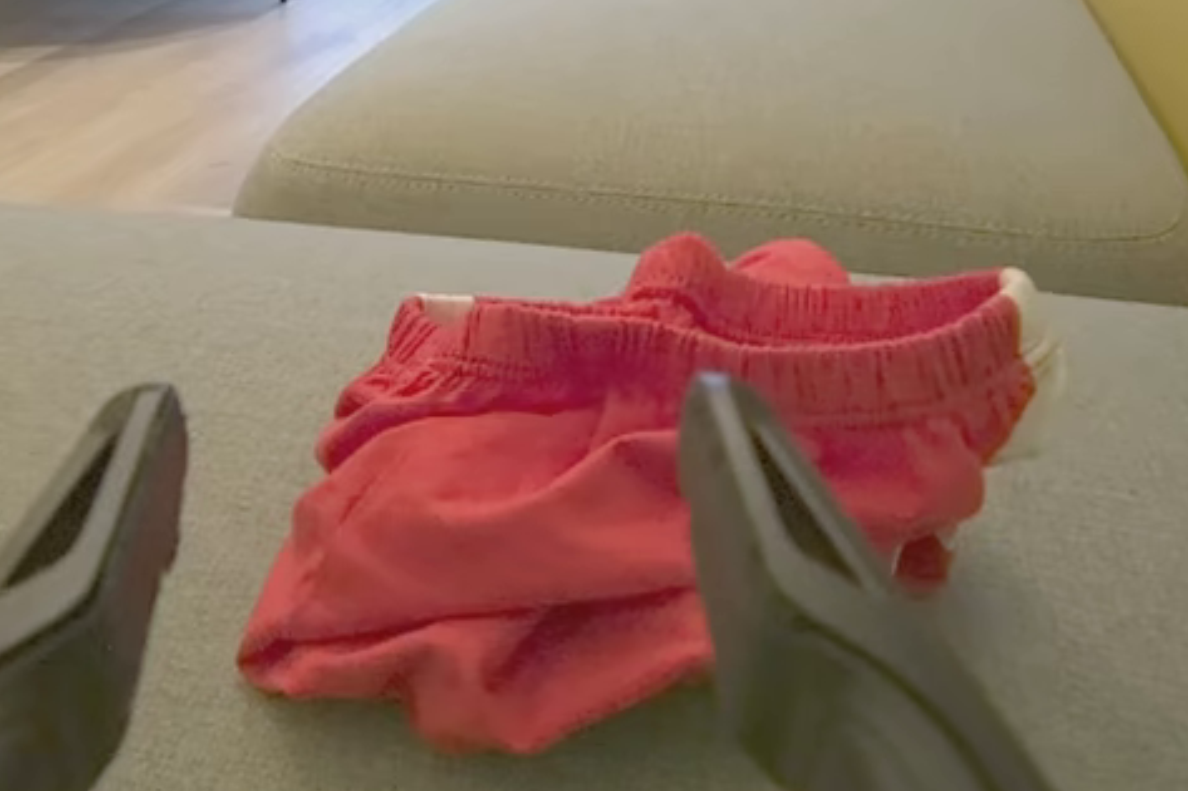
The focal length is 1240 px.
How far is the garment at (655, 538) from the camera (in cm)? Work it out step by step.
Real size ≈ 8.1 cm
Edges: (600, 301), (688, 680)
Size in the image = √((688 − 600)² + (680 − 301)²) = 389 px
Distance = focal length × real size ÷ size in the image = 1240 × 8.1 ÷ 389 = 25.8 cm
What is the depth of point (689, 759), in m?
0.264
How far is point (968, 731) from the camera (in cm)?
7.3
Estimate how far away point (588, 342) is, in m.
0.272
